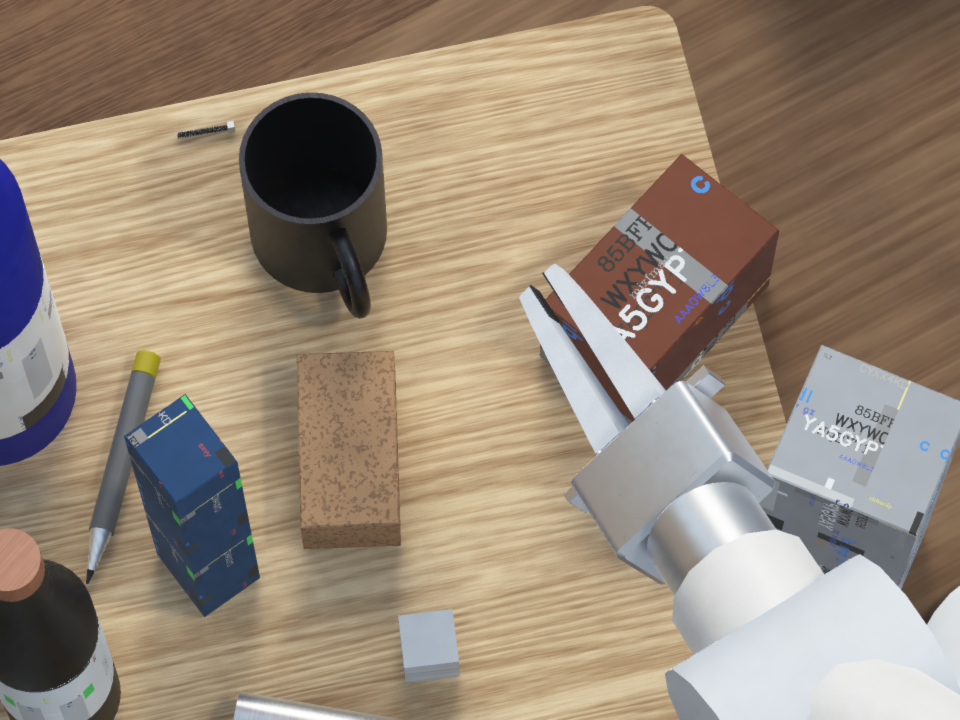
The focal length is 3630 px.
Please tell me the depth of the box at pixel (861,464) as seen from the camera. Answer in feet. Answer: About 5.6 feet from the camera.
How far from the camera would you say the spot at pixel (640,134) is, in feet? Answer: Somewhere near 6.5 feet.
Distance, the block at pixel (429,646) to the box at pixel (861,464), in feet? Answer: I'd say 0.9 feet.
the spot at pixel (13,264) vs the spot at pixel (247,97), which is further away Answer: That's the spot at pixel (247,97).
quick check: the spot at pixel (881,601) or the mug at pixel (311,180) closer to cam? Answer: The spot at pixel (881,601) is nearer.
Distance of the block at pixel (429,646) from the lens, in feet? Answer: The block at pixel (429,646) sits about 6.1 feet away.
